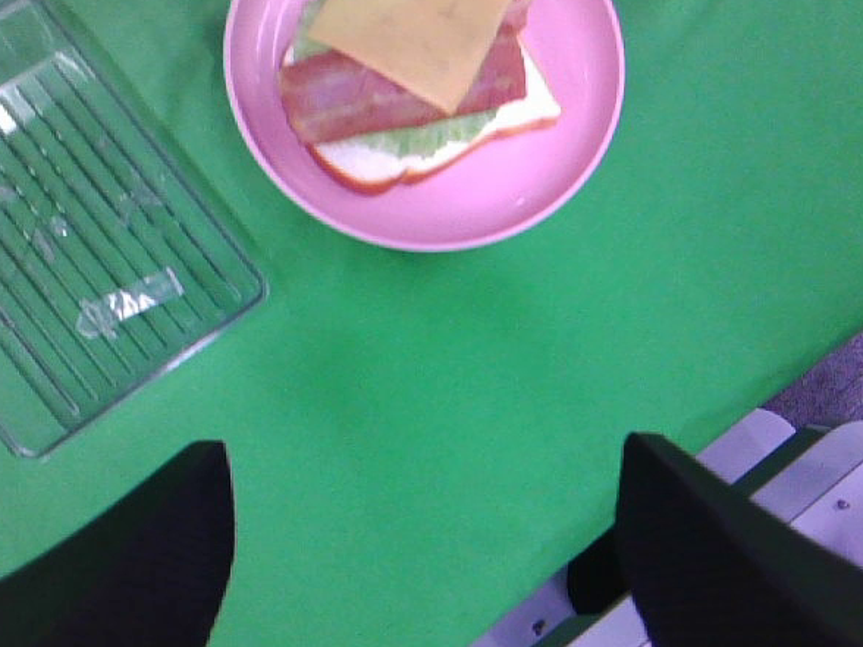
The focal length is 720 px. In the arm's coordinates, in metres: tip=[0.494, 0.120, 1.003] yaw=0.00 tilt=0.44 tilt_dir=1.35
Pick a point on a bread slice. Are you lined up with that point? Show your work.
Bread slice: at (369, 169)
Where the gripper would land: (359, 388)
Error right in the image ≈ 0.002 m
Error up in the image ≈ 0.115 m
Image right, in the arm's axes = (cos(yaw), sin(yaw)) = (cos(0.00), sin(0.00)) = (1.000, 0.000)
Image up, in the arm's axes = (-sin(yaw), cos(yaw)) = (0.000, 1.000)
Move = error right × image right + error up × image up = 0.002 × (1.000, 0.000) + 0.115 × (0.000, 1.000) = (0.002, 0.115) m
Target = tip + move = (0.494, 0.120) + (0.002, 0.115) = (0.496, 0.235) m
Length of the move = √(0.002² + 0.115²) = 0.115 m
Lined up (within 0.02 m)? 0.115 ≥ 0.02, so no
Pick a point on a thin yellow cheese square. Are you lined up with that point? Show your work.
Thin yellow cheese square: at (423, 33)
Where the gripper would land: (359, 388)
Error right in the image ≈ 0.029 m
Error up in the image ≈ 0.186 m
Image right, in the arm's axes = (cos(yaw), sin(yaw)) = (cos(0.00), sin(0.00)) = (1.000, 0.000)
Image up, in the arm's axes = (-sin(yaw), cos(yaw)) = (0.000, 1.000)
Move = error right × image right + error up × image up = 0.029 × (1.000, 0.000) + 0.186 × (0.000, 1.000) = (0.029, 0.186) m
Target = tip + move = (0.494, 0.120) + (0.029, 0.186) = (0.523, 0.306) m
Length of the move = √(0.029² + 0.186²) = 0.188 m
Lined up (within 0.02 m)? 0.188 ≥ 0.02, so no
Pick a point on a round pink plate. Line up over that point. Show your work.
Round pink plate: at (511, 182)
Where the gripper would land: (359, 388)
Error right in the image ≈ 0.083 m
Error up in the image ≈ 0.115 m
Image right, in the arm's axes = (cos(yaw), sin(yaw)) = (cos(0.00), sin(0.00)) = (1.000, 0.000)
Image up, in the arm's axes = (-sin(yaw), cos(yaw)) = (0.000, 1.000)
Move = error right × image right + error up × image up = 0.083 × (1.000, 0.000) + 0.115 × (0.000, 1.000) = (0.083, 0.115) m
Target = tip + move = (0.494, 0.120) + (0.083, 0.115) = (0.577, 0.235) m
Length of the move = √(0.083² + 0.115²) = 0.142 m
Already lined up (within 0.02 m)? 0.142 ≥ 0.02, so no
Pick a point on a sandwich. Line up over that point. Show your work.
Sandwich: at (372, 131)
Where the gripper would land: (359, 388)
Error right in the image ≈ 0.003 m
Error up in the image ≈ 0.134 m
Image right, in the arm's axes = (cos(yaw), sin(yaw)) = (cos(0.00), sin(0.00)) = (1.000, 0.000)
Image up, in the arm's axes = (-sin(yaw), cos(yaw)) = (0.000, 1.000)
Move = error right × image right + error up × image up = 0.003 × (1.000, 0.000) + 0.134 × (0.000, 1.000) = (0.003, 0.134) m
Target = tip + move = (0.494, 0.120) + (0.003, 0.134) = (0.497, 0.254) m
Length of the move = √(0.003² + 0.134²) = 0.134 m
Already lined up (within 0.02 m)? 0.134 ≥ 0.02, so no
